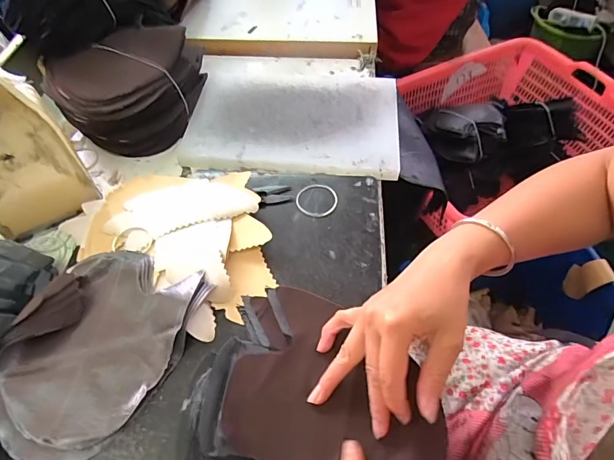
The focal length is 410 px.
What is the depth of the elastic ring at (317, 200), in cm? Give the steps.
Opposite edges: (294, 201), (338, 201)
True size ≈ 5.3 cm
Size in the image = 338 − 294 = 44 px
Distance from the camera = focal length × true size ÷ size in the image = 410 × 5.3 ÷ 44 = 49.4 cm
